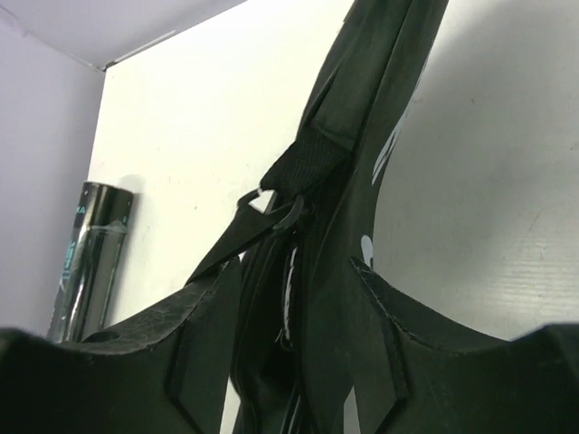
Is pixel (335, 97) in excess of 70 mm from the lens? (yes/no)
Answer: Yes.
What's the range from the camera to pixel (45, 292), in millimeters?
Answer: Roughly 637 mm.
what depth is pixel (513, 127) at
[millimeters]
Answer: Roughly 297 mm.
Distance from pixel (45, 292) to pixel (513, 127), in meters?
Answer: Roughly 0.688 m.
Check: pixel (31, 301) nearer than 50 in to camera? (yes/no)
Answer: Yes.
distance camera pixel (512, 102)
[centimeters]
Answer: Roughly 30.1 cm.
